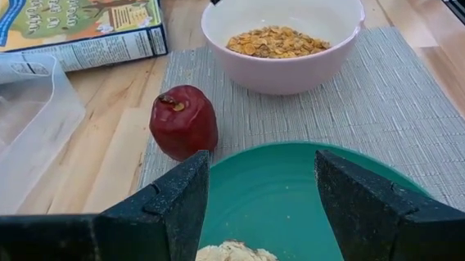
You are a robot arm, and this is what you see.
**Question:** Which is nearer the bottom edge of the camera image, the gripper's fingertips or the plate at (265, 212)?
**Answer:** The plate at (265, 212) is nearer the bottom of the camera image than the gripper's fingertips.

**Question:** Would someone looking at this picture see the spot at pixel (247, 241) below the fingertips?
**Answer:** Yes.

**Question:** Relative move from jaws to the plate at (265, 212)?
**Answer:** I'd say 0.5 inches right, 4.1 inches down and 3.7 inches forward.

